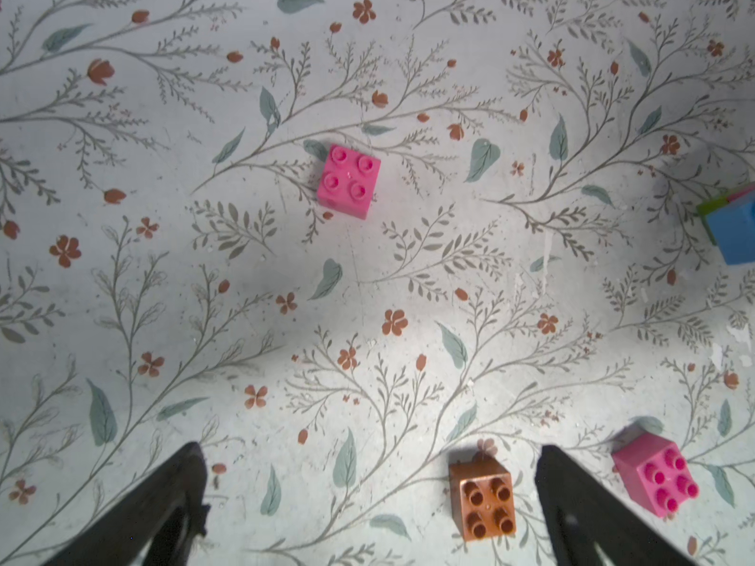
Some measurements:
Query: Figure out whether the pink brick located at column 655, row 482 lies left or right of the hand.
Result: The answer is right.
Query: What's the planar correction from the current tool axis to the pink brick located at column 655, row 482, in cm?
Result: To center the pink brick located at column 655, row 482 on the tool axis, the gripper moves 16.5 centimeters right and 10.0 centimeters down.
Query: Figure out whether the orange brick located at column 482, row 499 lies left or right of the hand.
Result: The answer is right.
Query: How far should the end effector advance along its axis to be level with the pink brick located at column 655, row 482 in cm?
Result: Looks like 5.8 centimeters.
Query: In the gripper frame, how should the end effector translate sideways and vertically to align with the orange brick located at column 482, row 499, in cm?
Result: Move the gripper 5.6 centimeters right and 9.4 centimeters down.
